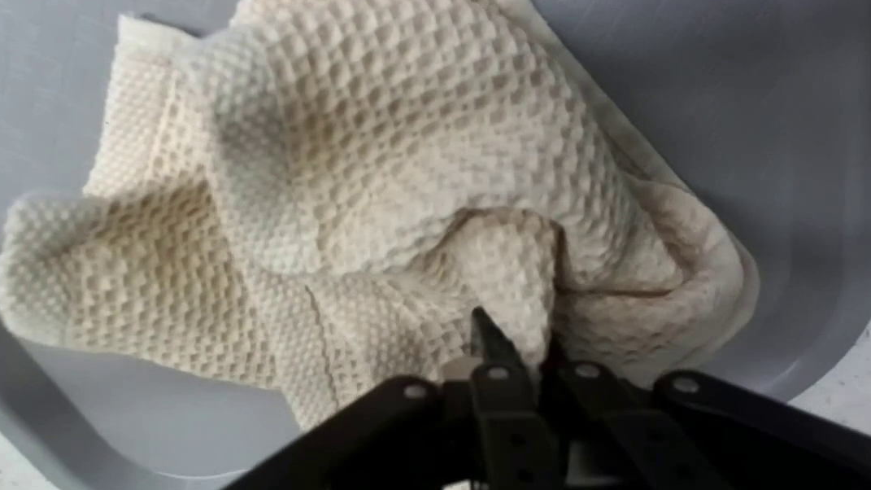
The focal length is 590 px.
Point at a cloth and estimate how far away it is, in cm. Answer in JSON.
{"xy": [396, 161], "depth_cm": 14.3}
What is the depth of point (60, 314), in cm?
15.0
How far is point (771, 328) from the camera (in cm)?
20.0
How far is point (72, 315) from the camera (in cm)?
15.1
